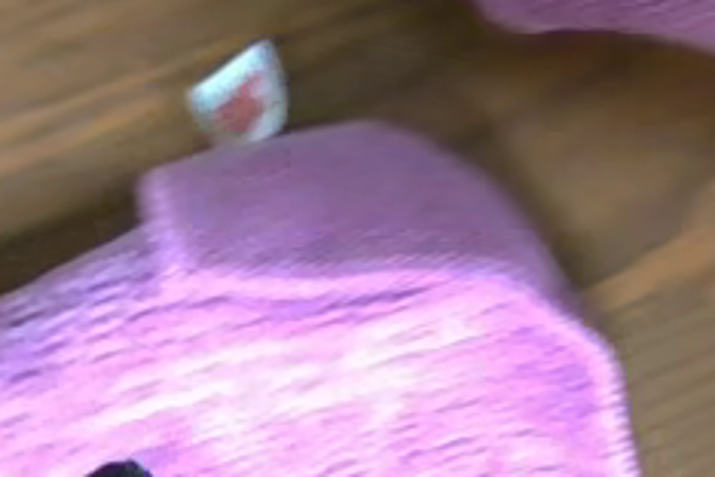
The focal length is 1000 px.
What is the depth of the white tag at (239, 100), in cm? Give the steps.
Physical span ≈ 1.9 cm
Opposite edges: (196, 123), (281, 80)
Apparent span = √((281 − 196)² + (123 − 80)²) = 95 px
Depth = focal length × physical span ÷ apparent span = 1000 × 1.9 ÷ 95 = 20.0 cm
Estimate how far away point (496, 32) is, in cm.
21.2
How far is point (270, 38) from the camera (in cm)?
20.6
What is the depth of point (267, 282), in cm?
16.1
